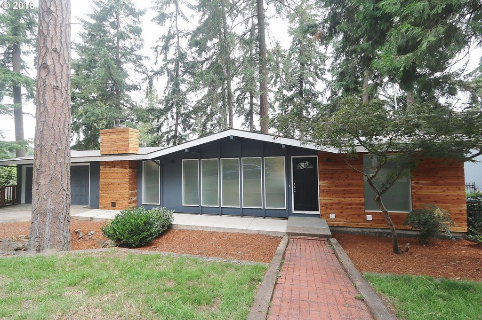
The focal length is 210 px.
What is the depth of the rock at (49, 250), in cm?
391.1
